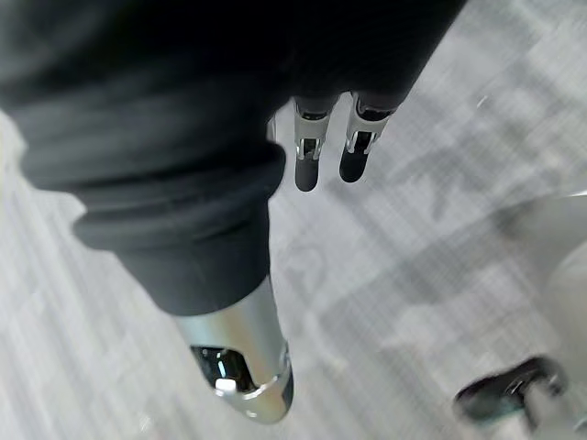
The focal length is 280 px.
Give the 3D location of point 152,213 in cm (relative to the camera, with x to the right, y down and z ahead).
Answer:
(-2.8, -0.4, 5.7)

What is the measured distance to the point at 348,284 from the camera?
19.80 inches

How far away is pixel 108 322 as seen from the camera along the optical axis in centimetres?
74.8

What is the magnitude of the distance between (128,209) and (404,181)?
0.486 metres

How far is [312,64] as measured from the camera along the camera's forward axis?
0.160ft

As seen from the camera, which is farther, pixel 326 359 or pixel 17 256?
pixel 17 256

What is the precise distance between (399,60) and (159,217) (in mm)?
64

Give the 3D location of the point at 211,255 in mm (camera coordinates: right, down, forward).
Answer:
(-18, 6, 65)

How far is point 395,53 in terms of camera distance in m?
0.057

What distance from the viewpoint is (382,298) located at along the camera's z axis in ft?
1.581

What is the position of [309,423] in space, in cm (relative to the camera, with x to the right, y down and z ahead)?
(4.2, 36.8, 52.5)

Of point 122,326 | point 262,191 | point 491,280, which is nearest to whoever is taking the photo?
point 262,191

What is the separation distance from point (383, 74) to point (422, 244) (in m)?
0.453

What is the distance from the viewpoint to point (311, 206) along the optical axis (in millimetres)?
532

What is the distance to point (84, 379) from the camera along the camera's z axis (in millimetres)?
789

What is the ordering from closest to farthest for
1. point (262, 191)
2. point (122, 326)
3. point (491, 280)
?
point (262, 191) < point (491, 280) < point (122, 326)

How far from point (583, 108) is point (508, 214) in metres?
0.186

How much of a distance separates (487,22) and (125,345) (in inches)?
40.36

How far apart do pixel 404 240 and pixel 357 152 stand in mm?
367

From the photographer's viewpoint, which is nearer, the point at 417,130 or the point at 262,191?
the point at 262,191

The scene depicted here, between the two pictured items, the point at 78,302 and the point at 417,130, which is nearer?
the point at 417,130

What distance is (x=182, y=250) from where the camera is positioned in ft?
0.205

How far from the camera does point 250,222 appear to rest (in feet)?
0.221
